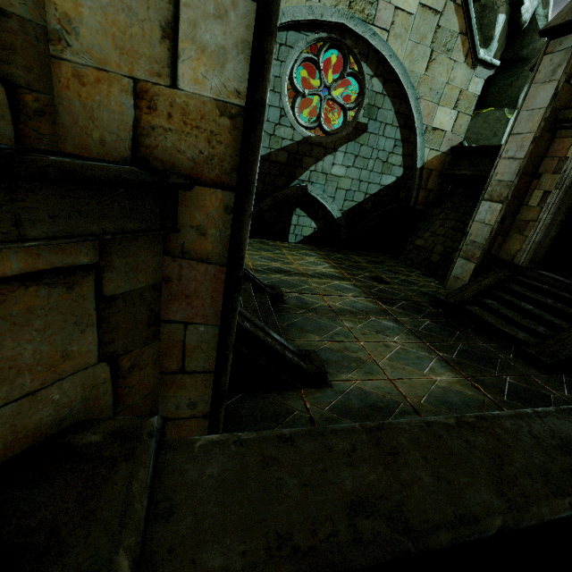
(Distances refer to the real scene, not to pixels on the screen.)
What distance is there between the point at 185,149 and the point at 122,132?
29 cm

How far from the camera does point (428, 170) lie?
11125 millimetres

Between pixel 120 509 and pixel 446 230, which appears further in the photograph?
pixel 446 230

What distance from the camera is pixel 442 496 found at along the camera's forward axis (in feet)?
5.20

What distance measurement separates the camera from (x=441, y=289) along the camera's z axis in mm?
8859

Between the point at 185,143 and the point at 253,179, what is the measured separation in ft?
1.24

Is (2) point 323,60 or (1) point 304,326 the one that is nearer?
(1) point 304,326

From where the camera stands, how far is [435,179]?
37.2ft

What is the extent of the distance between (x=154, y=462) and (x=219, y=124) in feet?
5.72

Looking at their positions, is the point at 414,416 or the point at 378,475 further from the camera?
the point at 414,416

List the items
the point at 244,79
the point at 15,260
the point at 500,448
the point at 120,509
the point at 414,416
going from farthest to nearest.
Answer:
the point at 414,416 → the point at 500,448 → the point at 244,79 → the point at 120,509 → the point at 15,260

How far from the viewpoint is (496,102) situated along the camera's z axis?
1619 cm

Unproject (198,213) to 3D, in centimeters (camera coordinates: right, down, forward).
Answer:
(-49, -41, 161)

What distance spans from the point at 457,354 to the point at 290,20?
32.0 feet

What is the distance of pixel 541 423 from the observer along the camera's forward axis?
232 centimetres

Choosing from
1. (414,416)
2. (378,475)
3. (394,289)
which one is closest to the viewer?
(378,475)

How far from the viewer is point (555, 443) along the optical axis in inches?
84.0

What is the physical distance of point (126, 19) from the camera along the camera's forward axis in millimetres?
1223

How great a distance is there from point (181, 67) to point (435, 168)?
40.1 feet

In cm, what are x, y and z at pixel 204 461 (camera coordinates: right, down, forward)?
(-43, 93, 151)

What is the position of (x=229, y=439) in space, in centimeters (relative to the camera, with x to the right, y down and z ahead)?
(-33, 89, 166)

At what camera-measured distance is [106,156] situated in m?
1.40

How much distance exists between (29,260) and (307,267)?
24.3 ft
